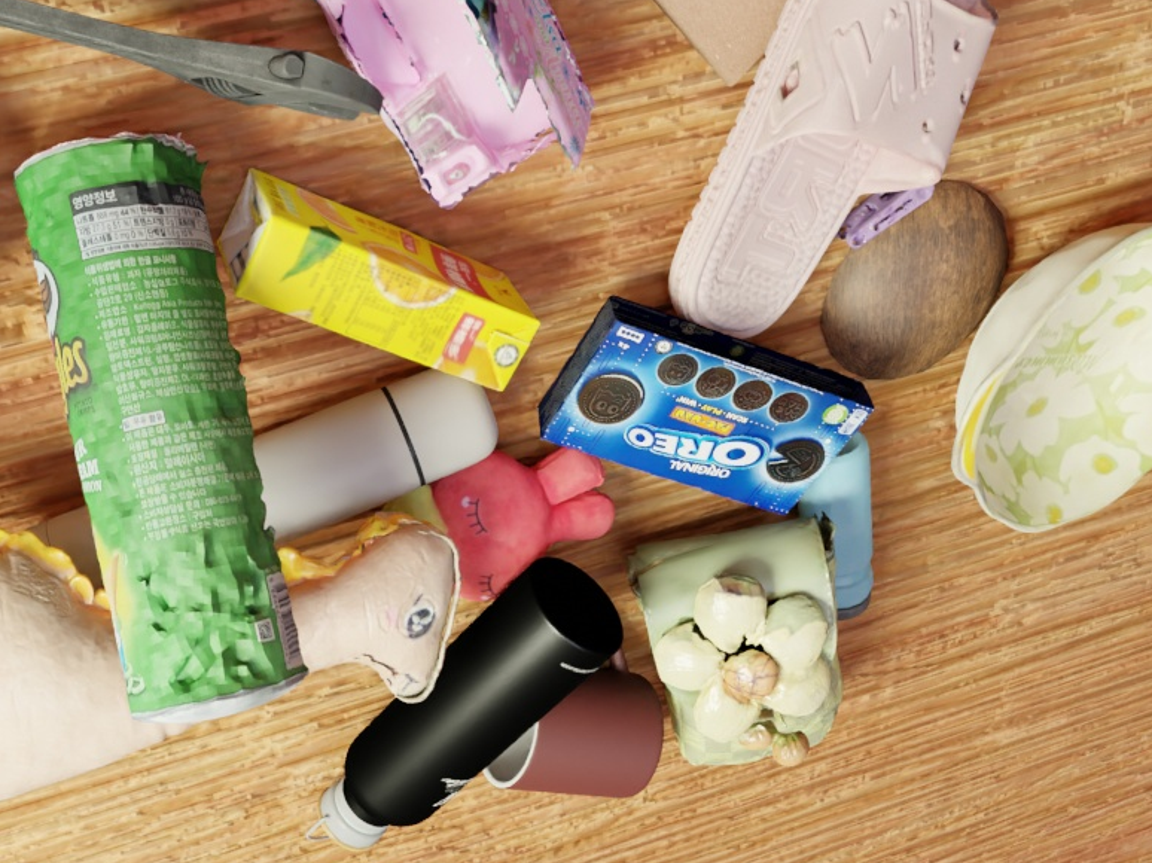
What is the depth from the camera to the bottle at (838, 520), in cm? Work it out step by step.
Edges: (849, 439), (855, 616)
True span parallel to the image plane ≈ 10.2 cm
Apparent span = √((855 - 849)² + (616 - 439)²) = 177 px
Focal length ≈ 1370 px
Depth = focal length · true span / apparent span = 1370 · 10.2 / 177 = 78.9 cm
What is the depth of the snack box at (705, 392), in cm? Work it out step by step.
Edges: (567, 360), (837, 453)
True span parallel to the image plane ≈ 14.4 cm
Apparent span = √((837 - 567)² + (453 - 360)²) = 286 px
Depth = focal length · true span / apparent span = 1370 · 14.4 / 286 = 69.0 cm
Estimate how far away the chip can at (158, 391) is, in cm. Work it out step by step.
Edges: (102, 137), (225, 714)
True span parallel to the image plane ≈ 23.3 cm
Apparent span = √((225 - 102)² + (714 - 137)²) = 590 px
Depth = focal length · true span / apparent span = 1370 · 23.3 / 590 = 54.1 cm
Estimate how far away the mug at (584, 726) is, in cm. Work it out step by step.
Edges: (483, 775), (622, 653)
True span parallel to the image plane ≈ 10.6 cm
Apparent span = √((622 - 483)² + (775 - 653)²) = 185 px
Depth = focal length · true span / apparent span = 1370 · 10.6 / 185 = 78.5 cm
